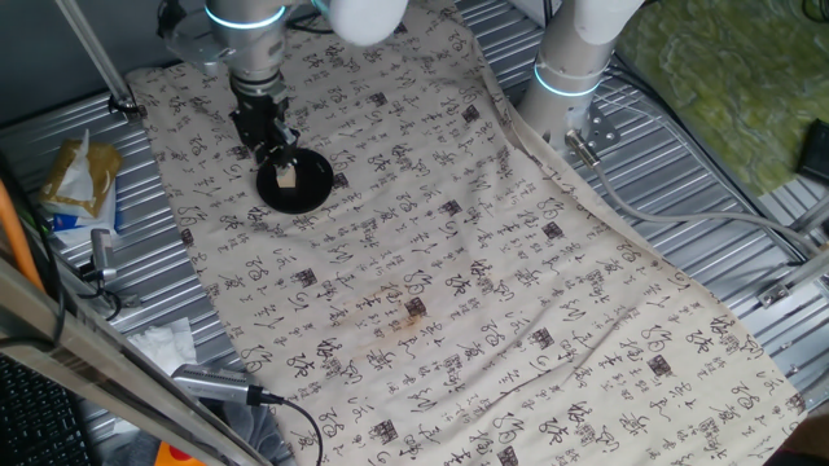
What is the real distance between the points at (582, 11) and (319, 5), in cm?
41.6
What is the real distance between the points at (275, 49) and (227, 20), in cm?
7.7
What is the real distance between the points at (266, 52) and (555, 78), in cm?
51.8
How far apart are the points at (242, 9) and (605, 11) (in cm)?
53.1
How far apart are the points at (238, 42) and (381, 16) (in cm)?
20.1
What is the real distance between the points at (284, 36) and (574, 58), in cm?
48.5
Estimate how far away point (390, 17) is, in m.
0.719
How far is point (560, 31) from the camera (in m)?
0.985
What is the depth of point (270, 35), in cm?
78.5
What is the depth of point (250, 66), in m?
0.810
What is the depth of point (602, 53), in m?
0.999
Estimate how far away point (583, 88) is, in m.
1.068
